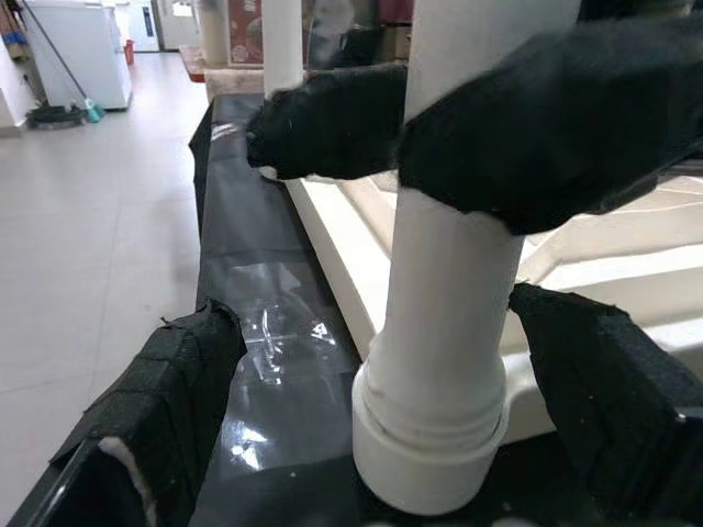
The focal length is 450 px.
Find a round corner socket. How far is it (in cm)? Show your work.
Location: (419, 482)
Edges: (352, 428), (488, 468)
Apparent size = √((488 − 352)² + (468 − 428)²) = 142 px
Actual size ≈ 4.7 cm
Distance from the camera = focal length × actual size / apparent size = 450 × 4.7 / 142 = 14.9 cm
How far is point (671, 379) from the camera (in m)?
0.063
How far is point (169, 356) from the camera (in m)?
0.074
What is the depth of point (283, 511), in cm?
16.3
